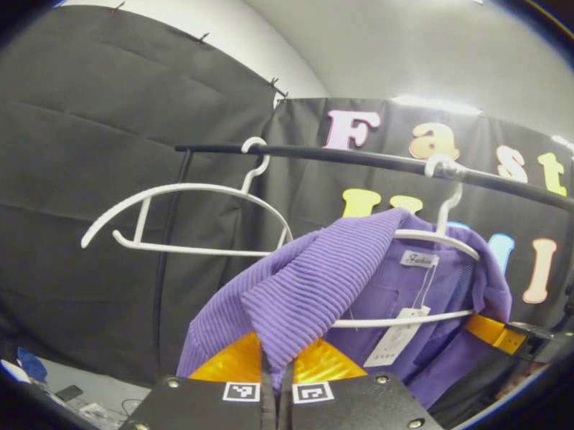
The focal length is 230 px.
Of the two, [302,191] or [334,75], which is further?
[334,75]

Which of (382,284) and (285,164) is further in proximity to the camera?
(285,164)

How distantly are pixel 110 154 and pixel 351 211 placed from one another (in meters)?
1.026

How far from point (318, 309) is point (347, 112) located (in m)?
1.273

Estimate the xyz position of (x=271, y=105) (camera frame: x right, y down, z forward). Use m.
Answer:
(-0.091, -0.818, 1.346)

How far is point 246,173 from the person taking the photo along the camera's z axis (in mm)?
1189

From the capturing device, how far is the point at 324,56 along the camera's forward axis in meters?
2.065

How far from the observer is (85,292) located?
0.599 m

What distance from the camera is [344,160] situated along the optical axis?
11.46 inches

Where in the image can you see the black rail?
(356, 157)

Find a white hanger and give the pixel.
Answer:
(439, 236)

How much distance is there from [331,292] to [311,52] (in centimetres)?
294.0

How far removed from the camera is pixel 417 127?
95.2 cm

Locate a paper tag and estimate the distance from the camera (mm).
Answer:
(394,336), 192 mm

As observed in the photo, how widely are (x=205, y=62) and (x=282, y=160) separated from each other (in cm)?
77.2

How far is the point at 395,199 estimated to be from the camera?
89.5 cm

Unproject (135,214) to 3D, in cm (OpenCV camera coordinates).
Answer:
(-60.8, 0.1, 77.9)

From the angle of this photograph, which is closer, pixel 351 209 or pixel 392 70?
pixel 351 209

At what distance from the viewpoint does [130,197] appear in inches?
29.53

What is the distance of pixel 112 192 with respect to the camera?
27.00 inches
